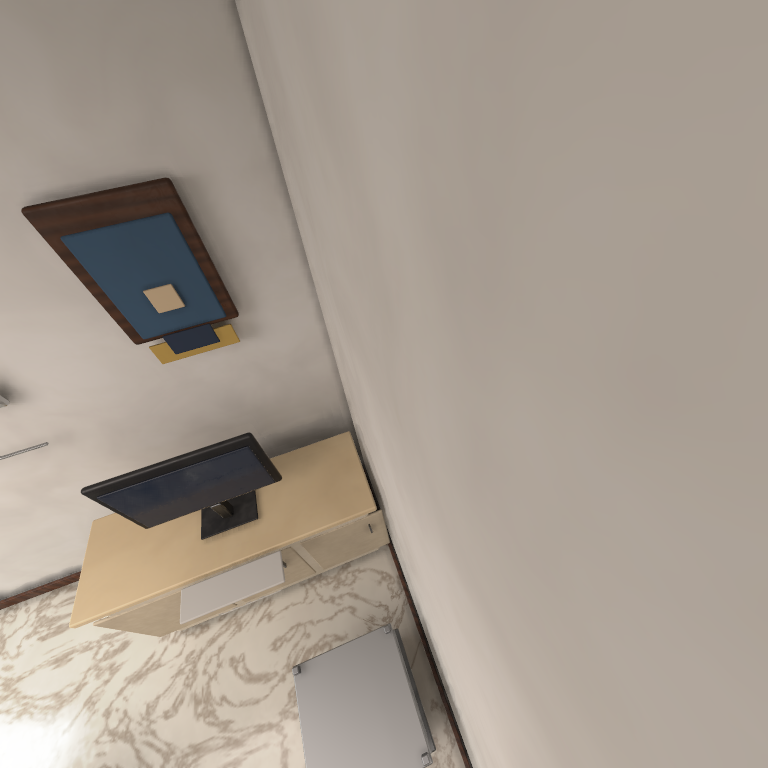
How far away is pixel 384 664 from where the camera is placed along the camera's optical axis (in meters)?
1.335

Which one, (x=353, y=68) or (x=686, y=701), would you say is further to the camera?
(x=353, y=68)

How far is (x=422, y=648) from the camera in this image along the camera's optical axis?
71.57 inches

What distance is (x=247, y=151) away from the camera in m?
1.009

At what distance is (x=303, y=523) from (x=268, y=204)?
1.303 meters

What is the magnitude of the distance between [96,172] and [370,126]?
1.129 m

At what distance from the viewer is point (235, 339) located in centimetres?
134.4

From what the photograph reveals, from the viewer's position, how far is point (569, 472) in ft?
0.439

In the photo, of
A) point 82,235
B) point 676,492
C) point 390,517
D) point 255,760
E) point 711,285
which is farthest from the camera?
point 255,760

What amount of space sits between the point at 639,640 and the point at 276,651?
232.1 cm

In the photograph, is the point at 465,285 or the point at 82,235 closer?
the point at 465,285

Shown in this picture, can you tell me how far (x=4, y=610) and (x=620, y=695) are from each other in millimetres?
3422

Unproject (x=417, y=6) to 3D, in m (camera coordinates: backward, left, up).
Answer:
(-0.132, -0.013, 0.146)

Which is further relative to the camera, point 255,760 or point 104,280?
point 255,760

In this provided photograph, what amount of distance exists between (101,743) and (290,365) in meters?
2.104

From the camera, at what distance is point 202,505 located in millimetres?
1451

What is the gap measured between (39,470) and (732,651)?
7.370 feet

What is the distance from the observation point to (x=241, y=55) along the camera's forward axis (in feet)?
2.853

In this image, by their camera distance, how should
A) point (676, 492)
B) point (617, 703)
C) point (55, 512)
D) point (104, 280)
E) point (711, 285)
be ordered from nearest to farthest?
point (711, 285)
point (676, 492)
point (617, 703)
point (104, 280)
point (55, 512)

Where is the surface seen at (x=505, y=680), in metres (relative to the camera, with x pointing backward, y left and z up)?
(-0.356, -0.127, -0.310)

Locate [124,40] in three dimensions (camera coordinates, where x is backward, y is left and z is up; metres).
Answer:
(-0.790, 0.603, 0.798)

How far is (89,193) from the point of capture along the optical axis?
91.7cm

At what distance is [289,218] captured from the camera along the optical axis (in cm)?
117.6
